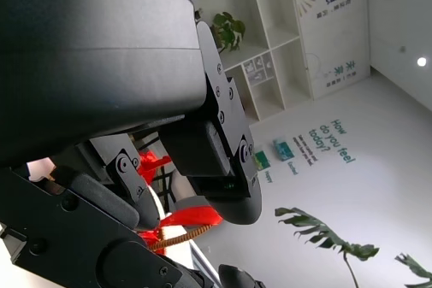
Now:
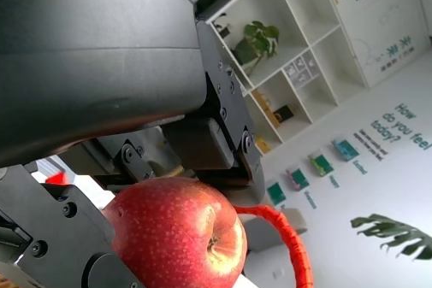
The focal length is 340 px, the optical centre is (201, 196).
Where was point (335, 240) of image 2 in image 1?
[260, 228]
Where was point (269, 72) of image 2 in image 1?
[229, 64]
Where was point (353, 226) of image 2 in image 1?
[276, 214]
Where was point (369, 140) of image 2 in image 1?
[305, 146]
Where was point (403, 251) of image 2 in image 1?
[310, 239]
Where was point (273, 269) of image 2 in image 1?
[201, 247]
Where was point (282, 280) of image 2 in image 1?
[208, 257]
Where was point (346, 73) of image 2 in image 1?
[297, 82]
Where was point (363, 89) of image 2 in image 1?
[308, 99]
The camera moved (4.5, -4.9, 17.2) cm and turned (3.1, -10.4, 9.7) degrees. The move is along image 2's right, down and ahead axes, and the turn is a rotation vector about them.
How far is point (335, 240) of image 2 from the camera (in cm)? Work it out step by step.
Same point in image 1: (260, 228)
Lens distortion: small
Corrected for the turn = (260, 228) rotated by (-3.1, 10.4, -9.7) degrees = (333, 232)
Shift in y = 232 - 240 = -8 px, too small to triangulate
Depth ~ 285.2 cm
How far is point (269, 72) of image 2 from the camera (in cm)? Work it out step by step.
Same point in image 1: (229, 64)
Lens distortion: small
Corrected for the turn = (229, 64) rotated by (-3.1, 10.4, -9.7) degrees = (270, 74)
Shift in y = 74 - 72 = 2 px, too small to triangulate
Depth ~ 346.5 cm
